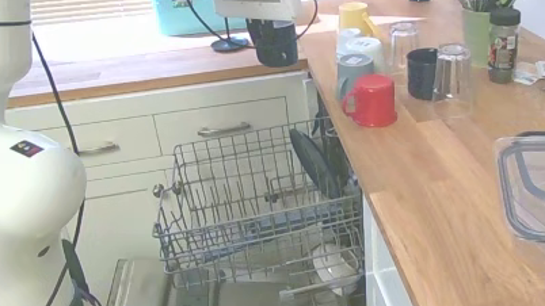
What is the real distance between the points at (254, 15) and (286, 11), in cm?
8.3
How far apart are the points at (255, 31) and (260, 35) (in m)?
0.015
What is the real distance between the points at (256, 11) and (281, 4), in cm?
6.5
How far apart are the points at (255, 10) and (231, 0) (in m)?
0.061
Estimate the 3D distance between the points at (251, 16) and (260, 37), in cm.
5.0
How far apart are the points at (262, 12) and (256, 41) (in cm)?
7.9
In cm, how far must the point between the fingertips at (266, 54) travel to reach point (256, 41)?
4.0
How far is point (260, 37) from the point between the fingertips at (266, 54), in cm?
4.9
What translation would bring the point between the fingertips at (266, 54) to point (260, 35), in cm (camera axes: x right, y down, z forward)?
-0.7, -3.9, -3.4
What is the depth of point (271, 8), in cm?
108.3
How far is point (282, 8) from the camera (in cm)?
107.1
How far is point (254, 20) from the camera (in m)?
1.127
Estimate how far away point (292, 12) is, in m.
1.065
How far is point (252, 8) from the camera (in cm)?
110.4
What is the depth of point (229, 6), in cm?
112.7
